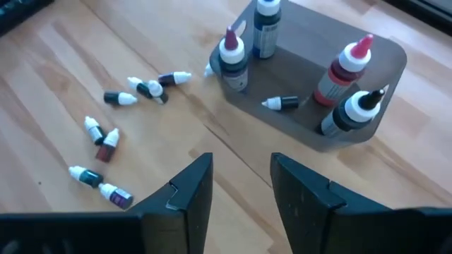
**Question:** Looking through the gripper camera, what's the vertical distance between the gripper's aim line and the red-labelled bottle seen at column 347, row 67, in millimetres?
**Answer:** 30 mm up

**Question:** Please state the horizontal and vertical adjustment that aligns the gripper's axis with the blue-capped bottle seen at column 267, row 13. Use millimetres.
**Answer:** 41 mm to the right, 87 mm up

**Question:** Distance the end effector must still advance to draw even with the red-labelled bottle seen at column 347, row 67, in millimetres?
**Answer:** approx. 154 mm

